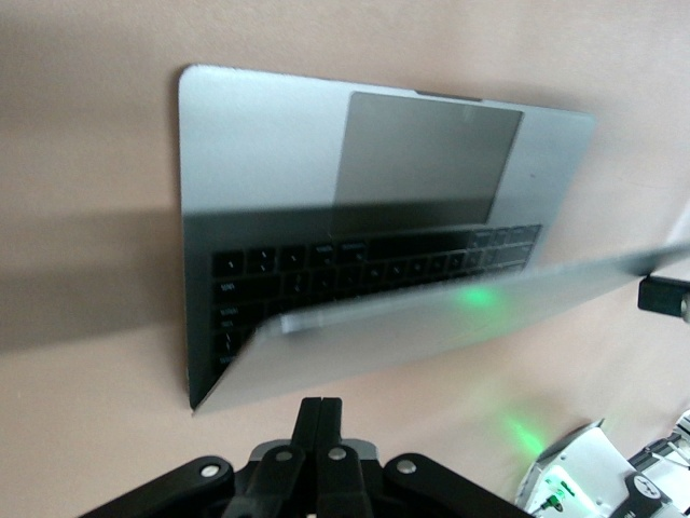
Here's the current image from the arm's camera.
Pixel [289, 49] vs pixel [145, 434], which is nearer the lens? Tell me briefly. Pixel [289, 49], I think.
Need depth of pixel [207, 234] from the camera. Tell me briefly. That's 22.0 cm.
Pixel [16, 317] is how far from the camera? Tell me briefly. Close to 19.9 cm.
